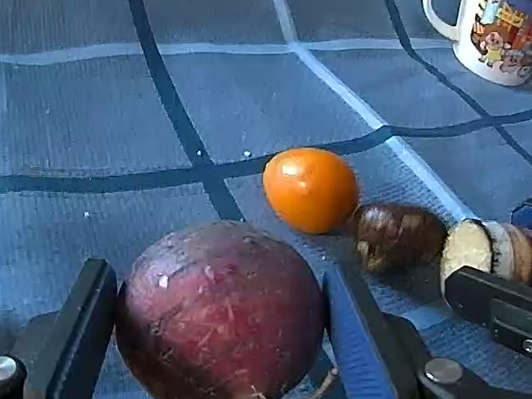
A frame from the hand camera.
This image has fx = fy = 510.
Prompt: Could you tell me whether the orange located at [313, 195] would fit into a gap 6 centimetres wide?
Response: yes

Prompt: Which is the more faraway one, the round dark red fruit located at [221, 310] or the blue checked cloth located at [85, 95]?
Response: blue checked cloth

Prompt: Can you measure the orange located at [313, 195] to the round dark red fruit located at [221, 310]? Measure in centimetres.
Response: 10.4

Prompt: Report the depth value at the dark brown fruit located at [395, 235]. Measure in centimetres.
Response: 17.8

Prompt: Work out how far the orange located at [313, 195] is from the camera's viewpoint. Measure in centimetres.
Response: 19.6

